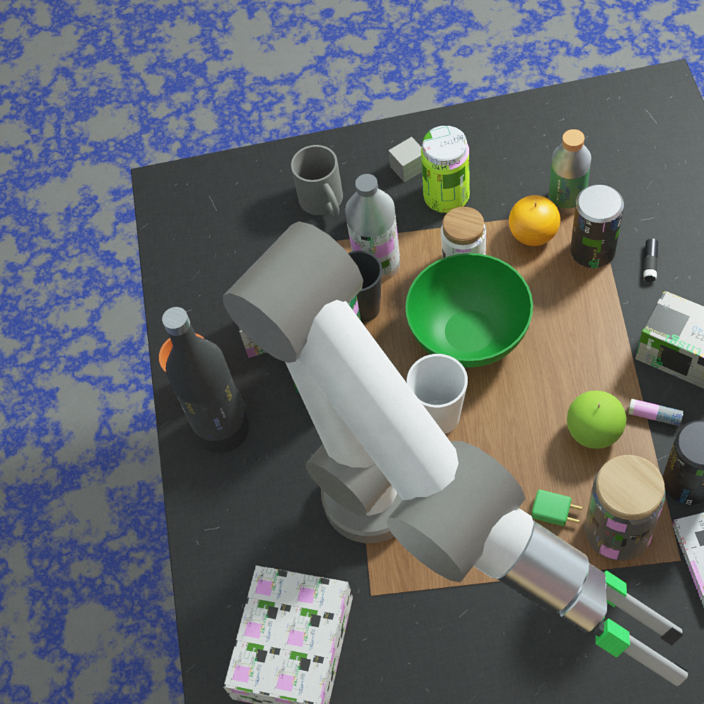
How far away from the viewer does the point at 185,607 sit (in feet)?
5.036

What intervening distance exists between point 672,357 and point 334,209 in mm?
541

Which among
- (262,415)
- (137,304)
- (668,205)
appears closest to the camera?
(262,415)

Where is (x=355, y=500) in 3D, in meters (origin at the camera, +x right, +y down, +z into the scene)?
(0.005, 0.181, 1.429)

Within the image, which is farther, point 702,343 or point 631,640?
point 702,343

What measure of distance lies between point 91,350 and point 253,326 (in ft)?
4.921

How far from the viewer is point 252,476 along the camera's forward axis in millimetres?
1619

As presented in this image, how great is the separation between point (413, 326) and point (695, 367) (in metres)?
0.387

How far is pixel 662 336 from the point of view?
1580mm

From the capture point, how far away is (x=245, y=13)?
3.085 m

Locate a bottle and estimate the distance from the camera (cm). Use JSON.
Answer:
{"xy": [569, 171], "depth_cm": 169.7}

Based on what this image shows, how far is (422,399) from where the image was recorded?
5.325ft

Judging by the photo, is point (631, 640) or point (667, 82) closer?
point (631, 640)

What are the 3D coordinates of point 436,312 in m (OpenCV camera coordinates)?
(0.122, -0.058, 1.706)

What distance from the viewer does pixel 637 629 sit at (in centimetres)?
146.6

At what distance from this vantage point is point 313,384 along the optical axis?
4.172ft

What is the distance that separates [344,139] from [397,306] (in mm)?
332

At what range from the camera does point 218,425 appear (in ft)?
5.153
